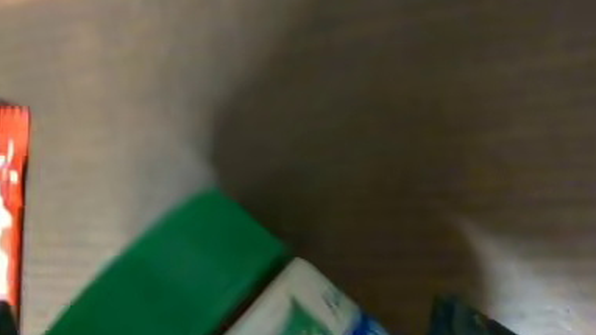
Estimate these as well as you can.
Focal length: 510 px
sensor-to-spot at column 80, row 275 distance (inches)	6.3
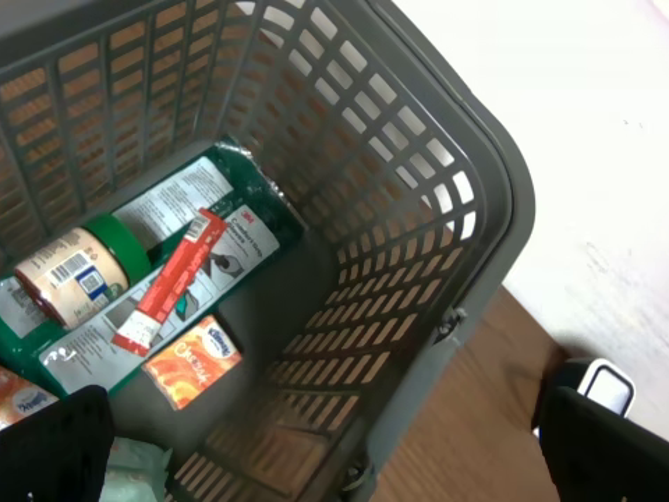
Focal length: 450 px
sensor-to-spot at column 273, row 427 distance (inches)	12.9
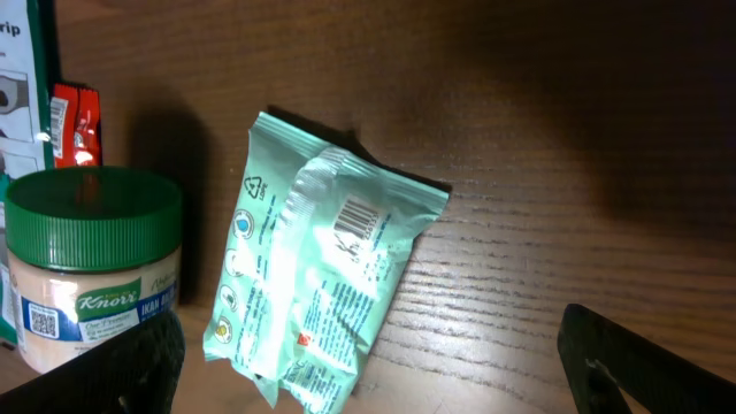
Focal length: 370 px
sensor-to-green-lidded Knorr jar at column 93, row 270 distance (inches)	5.9
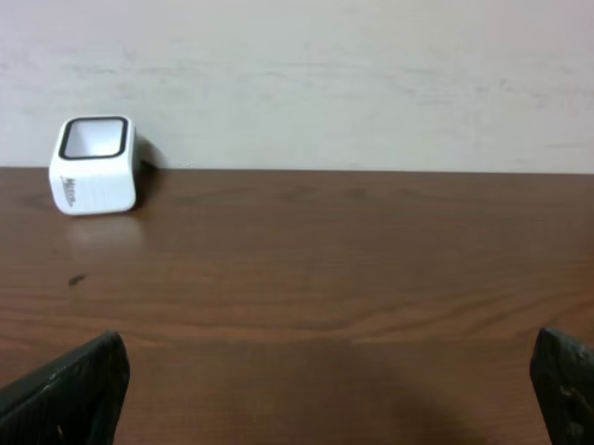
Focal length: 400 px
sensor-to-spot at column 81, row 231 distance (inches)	18.1
